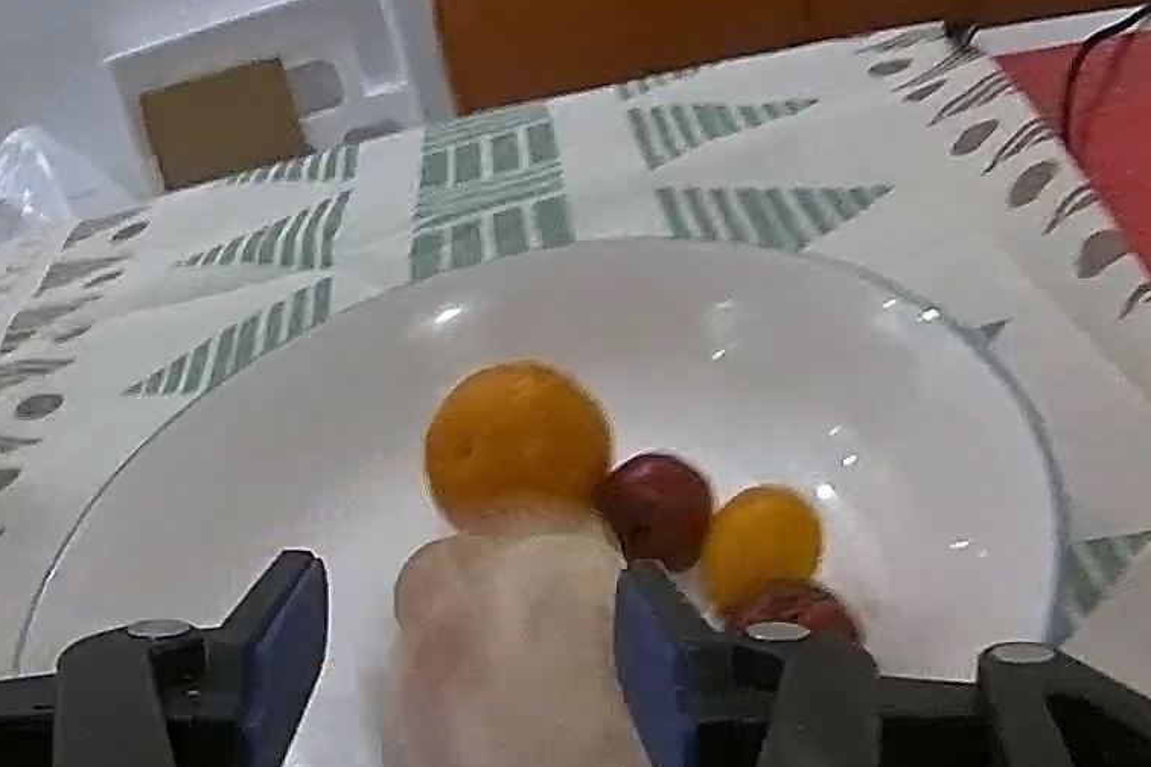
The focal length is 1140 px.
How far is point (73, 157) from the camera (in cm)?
173.2
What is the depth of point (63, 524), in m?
0.319
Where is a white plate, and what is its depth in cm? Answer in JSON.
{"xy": [816, 378], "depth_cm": 24.6}
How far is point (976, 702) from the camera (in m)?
0.085
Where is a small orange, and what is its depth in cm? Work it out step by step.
Position in the image: (512, 432)
Endpoints: (425, 455), (606, 423)
Span in the image = √((606 − 425)² + (455 − 423)²) = 184 px
Physical span ≈ 4.0 cm
Distance from the camera = focal length × physical span / span in the image = 1140 × 4.0 / 184 = 24.8 cm
